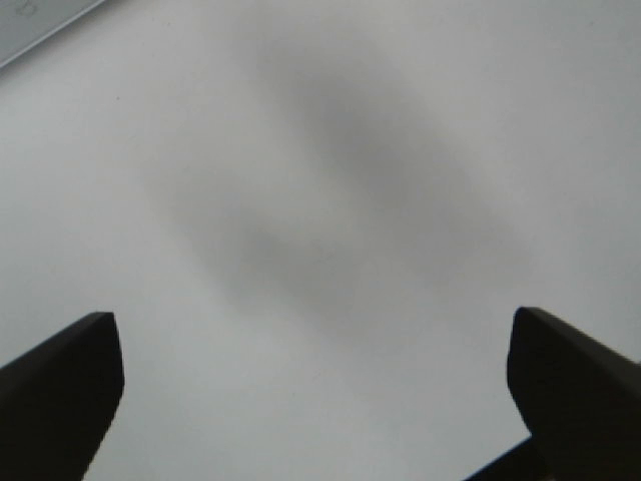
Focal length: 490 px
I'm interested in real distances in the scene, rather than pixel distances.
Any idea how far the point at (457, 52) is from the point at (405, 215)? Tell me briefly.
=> roughly 89 millimetres
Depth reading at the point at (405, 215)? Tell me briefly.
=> 259 millimetres.
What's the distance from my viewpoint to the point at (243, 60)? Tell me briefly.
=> The depth is 265 millimetres.
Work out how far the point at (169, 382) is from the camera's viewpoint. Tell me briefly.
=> 265 millimetres, roughly.
